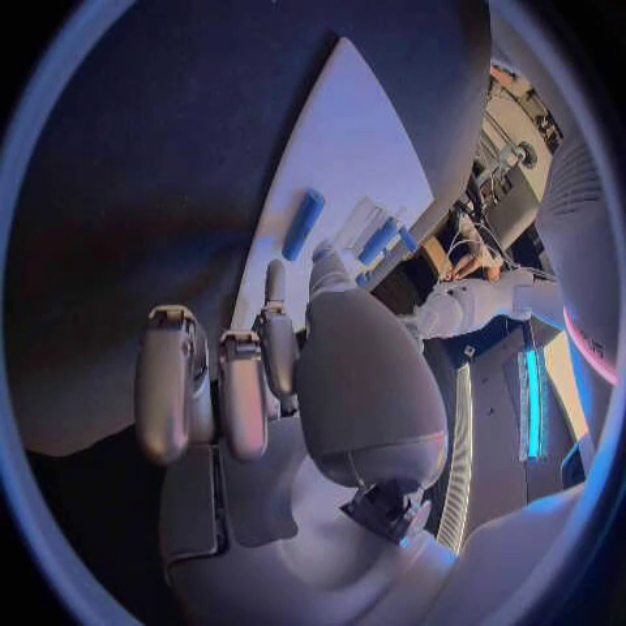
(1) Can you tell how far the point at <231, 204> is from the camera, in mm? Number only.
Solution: 91
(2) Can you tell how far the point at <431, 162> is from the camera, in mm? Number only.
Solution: 176
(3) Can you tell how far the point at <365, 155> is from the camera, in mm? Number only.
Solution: 117
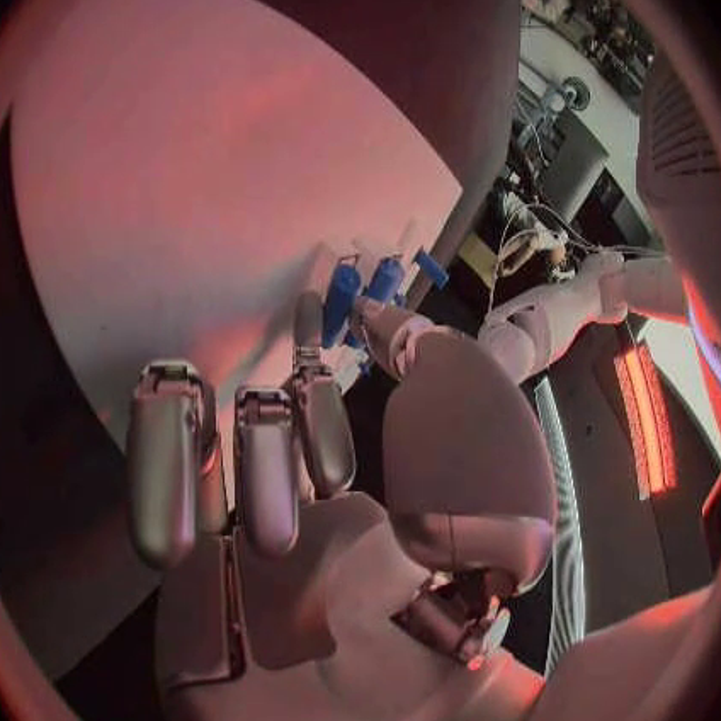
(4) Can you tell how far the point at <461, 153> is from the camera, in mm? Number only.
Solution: 196
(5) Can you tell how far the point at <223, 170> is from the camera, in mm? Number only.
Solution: 51
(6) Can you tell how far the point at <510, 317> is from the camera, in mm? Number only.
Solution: 345
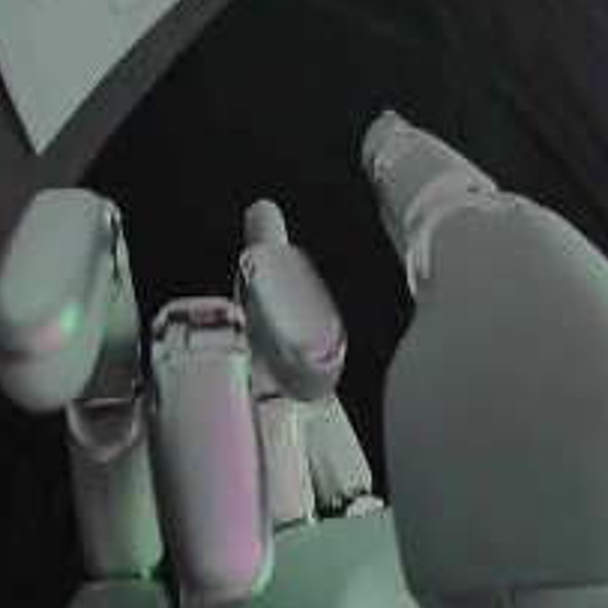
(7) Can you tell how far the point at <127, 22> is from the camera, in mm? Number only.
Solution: 208
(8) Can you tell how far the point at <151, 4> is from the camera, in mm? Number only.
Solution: 219
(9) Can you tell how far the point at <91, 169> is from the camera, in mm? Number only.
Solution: 281
